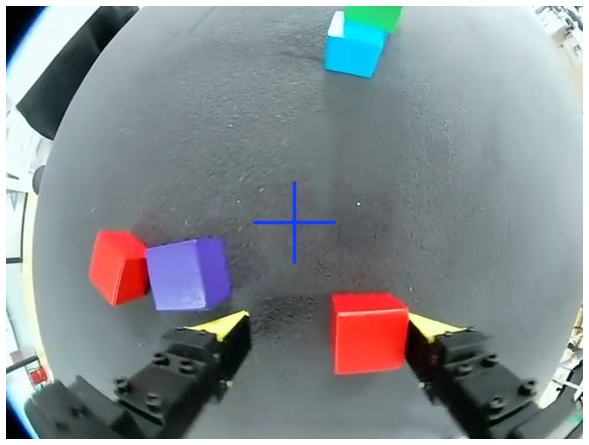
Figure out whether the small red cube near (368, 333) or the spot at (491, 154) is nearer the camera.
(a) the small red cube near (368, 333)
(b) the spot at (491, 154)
(a)

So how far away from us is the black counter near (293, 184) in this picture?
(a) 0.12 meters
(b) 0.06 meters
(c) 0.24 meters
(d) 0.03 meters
(a)

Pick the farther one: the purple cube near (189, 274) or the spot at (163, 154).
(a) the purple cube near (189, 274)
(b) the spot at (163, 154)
(b)

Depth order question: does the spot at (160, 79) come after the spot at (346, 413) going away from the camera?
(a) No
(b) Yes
(b)

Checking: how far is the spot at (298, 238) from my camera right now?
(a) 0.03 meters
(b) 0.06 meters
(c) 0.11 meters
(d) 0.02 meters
(c)

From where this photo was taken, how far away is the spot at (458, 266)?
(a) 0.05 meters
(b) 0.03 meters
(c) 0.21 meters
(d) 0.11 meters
(d)

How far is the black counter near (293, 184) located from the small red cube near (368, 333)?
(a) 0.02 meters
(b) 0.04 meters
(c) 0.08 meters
(c)

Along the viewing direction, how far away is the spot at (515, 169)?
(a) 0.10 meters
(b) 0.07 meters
(a)

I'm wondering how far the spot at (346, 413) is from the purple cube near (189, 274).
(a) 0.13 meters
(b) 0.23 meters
(a)

